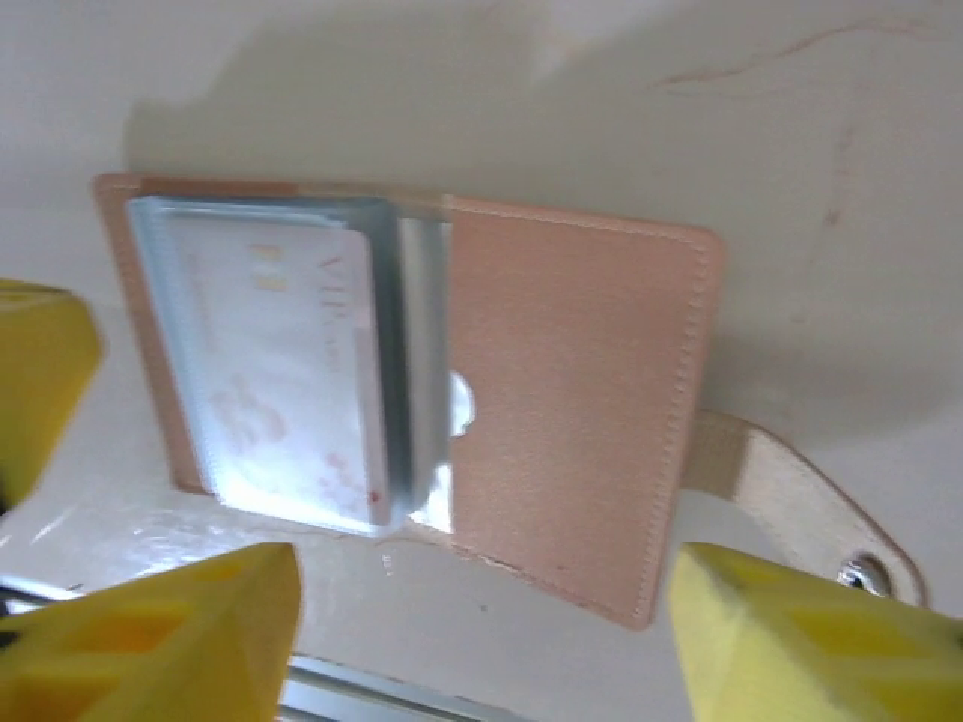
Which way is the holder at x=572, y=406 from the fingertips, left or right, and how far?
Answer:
2.0 centimetres to the right
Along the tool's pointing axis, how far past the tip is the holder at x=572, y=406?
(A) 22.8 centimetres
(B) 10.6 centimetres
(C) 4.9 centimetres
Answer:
C
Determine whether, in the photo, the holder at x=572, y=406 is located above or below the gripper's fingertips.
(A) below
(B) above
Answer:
B
